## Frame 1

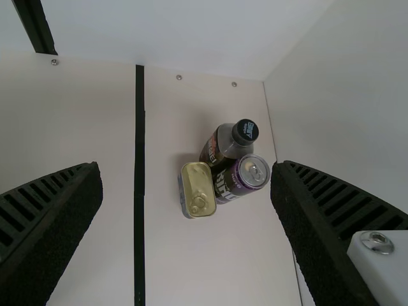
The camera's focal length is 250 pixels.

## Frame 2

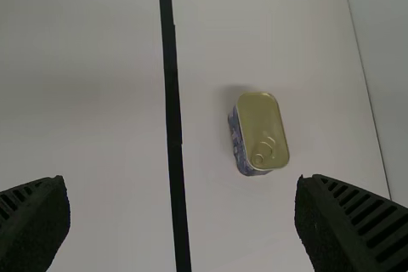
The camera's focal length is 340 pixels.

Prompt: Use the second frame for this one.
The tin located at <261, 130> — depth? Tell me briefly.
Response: Approximately 408 mm.

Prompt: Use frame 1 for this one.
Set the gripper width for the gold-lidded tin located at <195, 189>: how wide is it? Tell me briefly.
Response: Approximately 61 mm.

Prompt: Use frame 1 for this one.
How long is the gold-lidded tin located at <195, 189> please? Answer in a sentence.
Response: It's 97 mm long.

